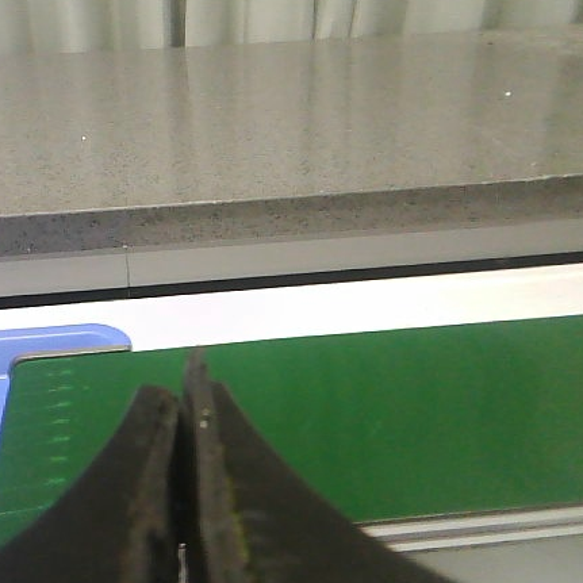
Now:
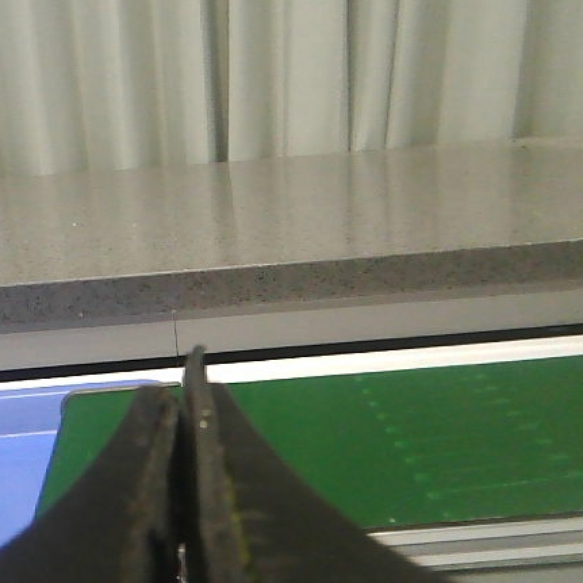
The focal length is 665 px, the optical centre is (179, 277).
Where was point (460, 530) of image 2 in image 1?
[391, 525]
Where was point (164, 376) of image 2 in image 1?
[116, 316]
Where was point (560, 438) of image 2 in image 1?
[492, 420]
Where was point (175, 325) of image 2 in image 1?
[127, 259]
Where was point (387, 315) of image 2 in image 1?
[339, 250]
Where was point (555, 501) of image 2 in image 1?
[480, 493]
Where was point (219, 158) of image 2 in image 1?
[176, 42]
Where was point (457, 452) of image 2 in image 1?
[395, 435]
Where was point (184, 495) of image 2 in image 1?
on the gripper
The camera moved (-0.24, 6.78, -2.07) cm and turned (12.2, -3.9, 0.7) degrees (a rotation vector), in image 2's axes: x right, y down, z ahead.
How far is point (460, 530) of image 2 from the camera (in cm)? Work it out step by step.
Match in image 1: (391, 525)
Lens distortion: small
With the camera's turn undone = (391, 525) rotated by (-12.2, 3.9, -0.7) degrees = (474, 709)
Shift in y = 709 − 530 = 179 px
Pixels from centre = 709 − 277 = 432 px
Depth = (focal length × move down − pixels from centre × move ahead) ÷ shift = (665 × 6.78 − 432 × (-2.07)) ÷ 179 = (4508.7 − (-894.24)) ÷ 179 = 5402.94 ÷ 179 = 30.2 cm
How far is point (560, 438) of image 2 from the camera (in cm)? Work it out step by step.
Match in image 1: (492, 420)
Lens distortion: small
With the camera's turn undone = (492, 420) rotated by (-12.2, 3.9, -0.7) degrees = (578, 582)
Shift in y = 582 − 438 = 144 px
Pixels from centre = 582 − 277 = 305 px
Depth = (focal length × move down − pixels from centre × move ahead) ÷ shift = (665 × 6.78 − 305 × (-2.07)) ÷ 144 = (4508.7 − (-631.35)) ÷ 144 = 5140.05 ÷ 144 = 35.7 cm
